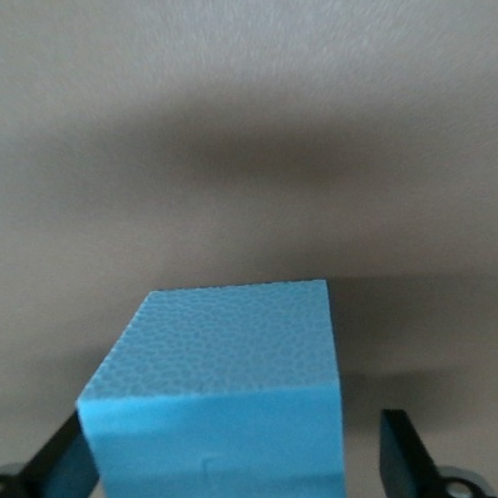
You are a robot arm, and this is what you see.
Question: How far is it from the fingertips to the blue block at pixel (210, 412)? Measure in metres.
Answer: 0.060

